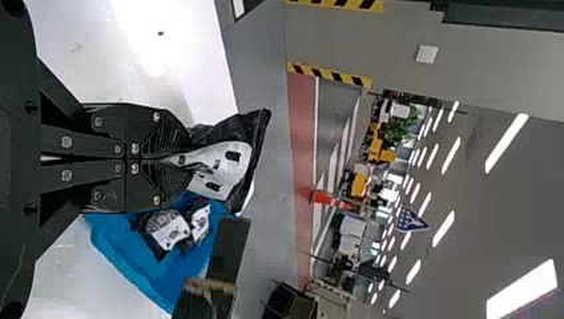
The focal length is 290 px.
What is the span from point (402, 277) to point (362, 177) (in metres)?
2.950

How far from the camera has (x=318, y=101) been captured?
405.7 cm

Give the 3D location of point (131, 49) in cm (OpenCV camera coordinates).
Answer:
(-21.0, -15.1, 39.7)

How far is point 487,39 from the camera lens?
1.871 m

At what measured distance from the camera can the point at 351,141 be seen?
8174 millimetres

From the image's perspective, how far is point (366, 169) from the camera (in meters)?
9.082

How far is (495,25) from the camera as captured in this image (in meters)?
1.319

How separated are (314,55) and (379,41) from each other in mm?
561

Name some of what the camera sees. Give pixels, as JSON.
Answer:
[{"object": "black packet", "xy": [229, 160]}]

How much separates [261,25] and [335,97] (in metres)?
2.994

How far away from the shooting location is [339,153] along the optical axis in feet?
22.668

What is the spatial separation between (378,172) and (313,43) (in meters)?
8.224

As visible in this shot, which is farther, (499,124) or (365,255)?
(365,255)

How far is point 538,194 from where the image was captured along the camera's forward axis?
3552 mm

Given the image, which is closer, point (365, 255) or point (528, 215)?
point (528, 215)

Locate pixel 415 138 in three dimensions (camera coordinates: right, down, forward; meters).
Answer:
(4.641, -0.681, 9.988)

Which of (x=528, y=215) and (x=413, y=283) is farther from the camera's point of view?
(x=413, y=283)

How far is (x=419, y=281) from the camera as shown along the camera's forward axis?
6.036 meters
